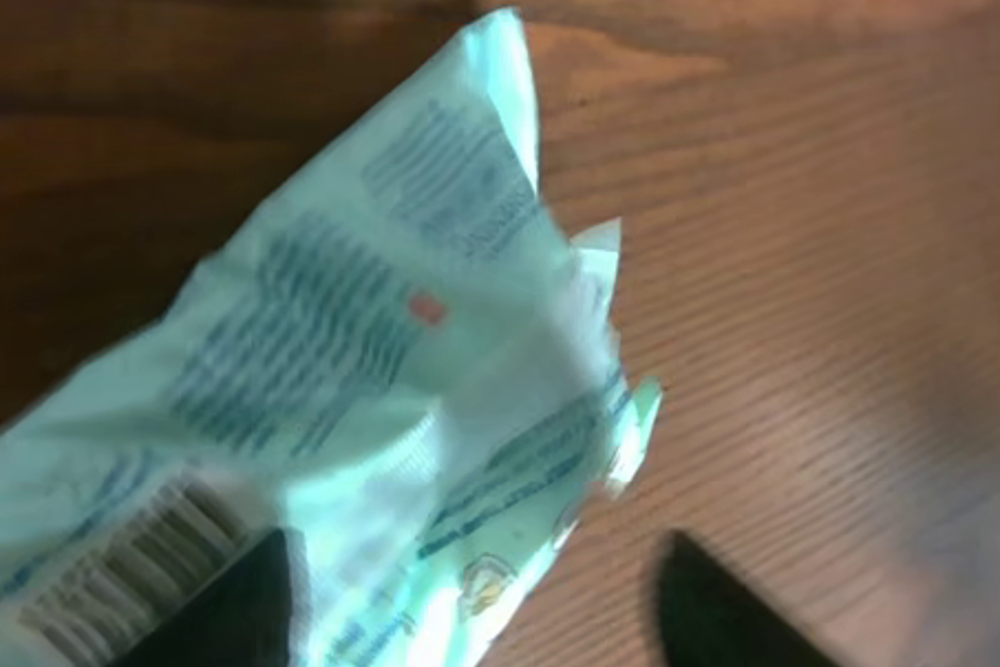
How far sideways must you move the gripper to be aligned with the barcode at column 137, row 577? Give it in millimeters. 40mm left
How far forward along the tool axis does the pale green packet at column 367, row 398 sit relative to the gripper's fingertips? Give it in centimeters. ~2.0cm
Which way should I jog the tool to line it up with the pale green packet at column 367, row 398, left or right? left
